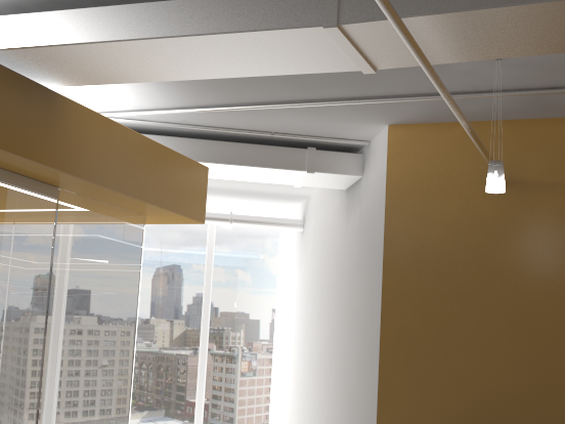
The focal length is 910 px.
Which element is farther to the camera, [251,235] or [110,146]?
[251,235]

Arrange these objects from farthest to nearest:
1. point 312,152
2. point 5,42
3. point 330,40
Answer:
point 312,152, point 5,42, point 330,40

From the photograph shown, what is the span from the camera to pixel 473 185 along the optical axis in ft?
33.4

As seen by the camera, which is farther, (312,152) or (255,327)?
(255,327)

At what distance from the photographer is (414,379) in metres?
10.0

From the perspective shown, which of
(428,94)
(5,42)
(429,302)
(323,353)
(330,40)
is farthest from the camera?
(323,353)

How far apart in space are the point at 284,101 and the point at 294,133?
1391 millimetres

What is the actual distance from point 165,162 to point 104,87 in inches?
41.0

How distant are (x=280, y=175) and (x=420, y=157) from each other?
87.2 inches

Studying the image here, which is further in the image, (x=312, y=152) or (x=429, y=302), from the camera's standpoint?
(x=312, y=152)

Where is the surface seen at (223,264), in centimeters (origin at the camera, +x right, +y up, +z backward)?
(-118, -106, -1823)

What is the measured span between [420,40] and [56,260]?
174 inches

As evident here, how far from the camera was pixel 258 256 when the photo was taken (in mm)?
18362

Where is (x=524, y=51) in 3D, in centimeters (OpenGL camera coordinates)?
(177, 117, -667)

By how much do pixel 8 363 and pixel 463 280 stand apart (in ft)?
16.0

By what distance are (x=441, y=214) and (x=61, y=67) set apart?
4646mm

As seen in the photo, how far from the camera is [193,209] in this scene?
10.7 metres

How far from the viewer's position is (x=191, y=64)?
734 cm

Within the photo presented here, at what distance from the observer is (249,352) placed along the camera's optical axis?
710 inches

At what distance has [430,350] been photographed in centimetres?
1003

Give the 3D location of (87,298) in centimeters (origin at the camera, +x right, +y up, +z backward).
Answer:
(-205, -91, -951)

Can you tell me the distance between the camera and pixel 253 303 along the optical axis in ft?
59.7

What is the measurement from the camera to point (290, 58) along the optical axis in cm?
705
